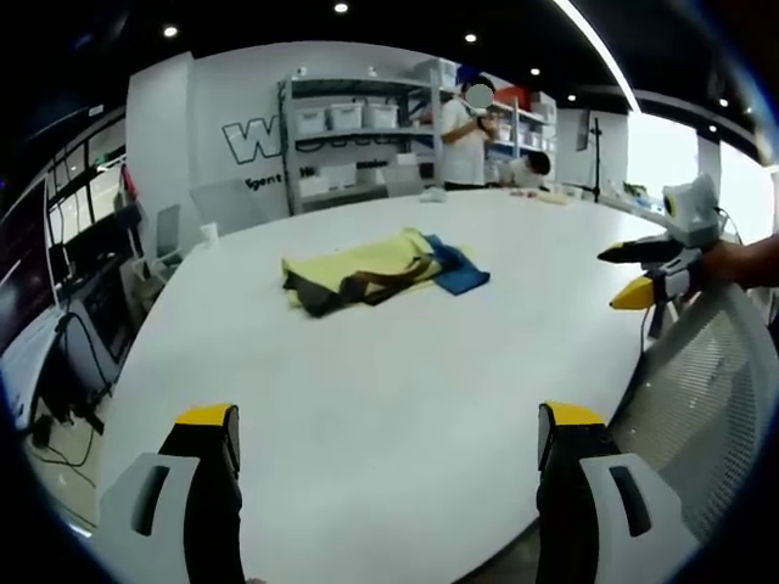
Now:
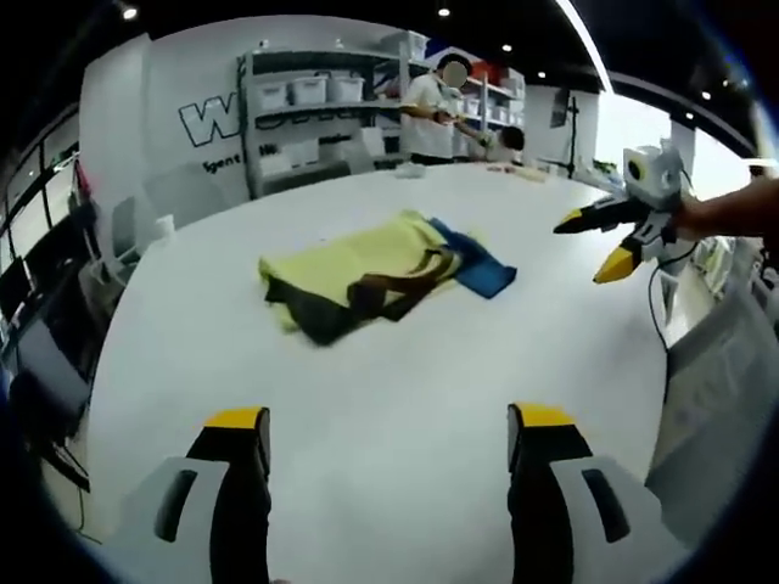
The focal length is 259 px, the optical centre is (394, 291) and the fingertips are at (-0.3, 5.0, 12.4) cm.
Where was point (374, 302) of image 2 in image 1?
[358, 291]
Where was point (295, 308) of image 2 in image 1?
[300, 293]
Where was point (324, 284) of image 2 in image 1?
[326, 277]
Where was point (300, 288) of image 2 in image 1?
[307, 279]
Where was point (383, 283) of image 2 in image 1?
[367, 278]
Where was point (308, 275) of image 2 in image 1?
[315, 271]
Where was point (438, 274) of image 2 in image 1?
[416, 274]
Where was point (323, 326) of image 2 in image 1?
[315, 304]
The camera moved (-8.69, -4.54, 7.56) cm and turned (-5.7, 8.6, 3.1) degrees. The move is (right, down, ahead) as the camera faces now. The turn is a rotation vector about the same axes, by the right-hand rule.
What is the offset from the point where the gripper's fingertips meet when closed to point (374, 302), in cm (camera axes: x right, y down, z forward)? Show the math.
In image 1: (358, 291)
Lens distortion: small
With the camera's turn undone = (358, 291) rotated by (5.7, -8.6, -3.1) degrees = (316, 268)
Disparity in x = 316 - 374 = -58 px
Pixels from centre = 316 - 394 = -78 px
Depth = (focal length * move right - pixels from centre * move ahead) / disparity = (259 * (-8.69) - (-78) * 7.56) / (-58) = (-2250.71 - (-589.68)) / (-58) = -1661.03 / (-58) = 28.6 cm
Right of the camera = (x - centre x) * depth / focal length = (374 - 394) * 28.6 / 259 = -2.2 cm
Down from the camera = (y - centre y) * depth / focal length = (302 - 291) * 28.6 / 259 = 1.2 cm
Offset = (right, down, depth) - fingertips = (-2.2, 1.2, 28.6) - (-0.3, 5.0, 12.4) = (-1.9, -3.8, 16.2) cm
Between the fingers? no
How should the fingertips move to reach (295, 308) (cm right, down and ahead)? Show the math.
In image 1: (300, 293)
Lens distortion: small
With the camera's turn undone = (300, 293) rotated by (5.7, -8.6, -3.1) degrees = (252, 273)
Disparity in x = 252 - 295 = -43 px
Pixels from centre = 252 - 394 = -142 px
Depth = (focal length * move right - pixels from centre * move ahead) / disparity = (259 * (-8.69) - (-142) * 7.56) / (-43) = (-2250.71 - (-1073.52)) / (-43) = -1177.19 / (-43) = 27.4 cm
Right of the camera ≈ -11.1 cm
Down from the camera ≈ 1.9 cm
Offset = (right, down, depth) - fingertips = (-11.1, 1.9, 27.4) - (-0.3, 5.0, 12.4) = (-10.8, -3.1, 15.0) cm
Between the fingers? no
